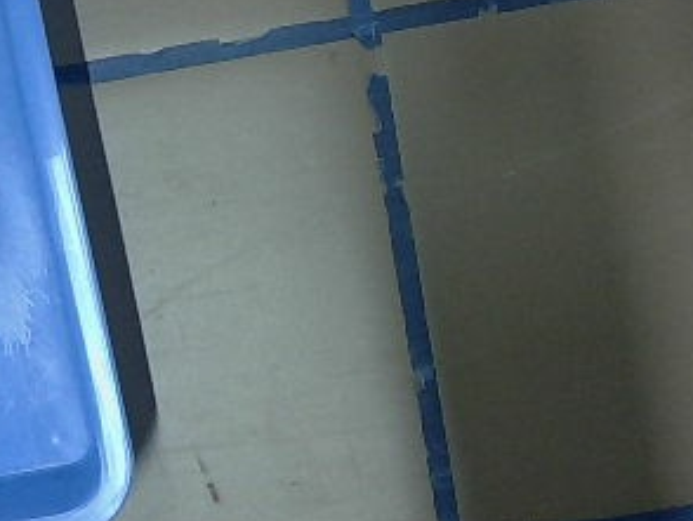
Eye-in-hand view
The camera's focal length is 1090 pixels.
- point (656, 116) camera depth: 47.0 centimetres
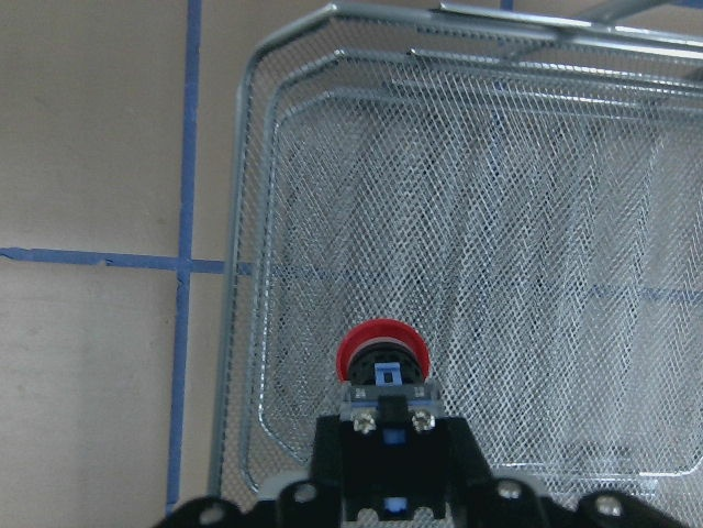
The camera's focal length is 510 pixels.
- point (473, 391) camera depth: 40.7 centimetres
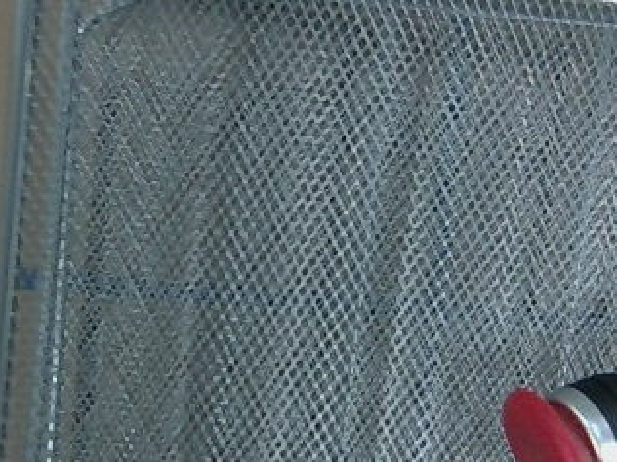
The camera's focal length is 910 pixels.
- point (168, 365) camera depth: 40.2 centimetres
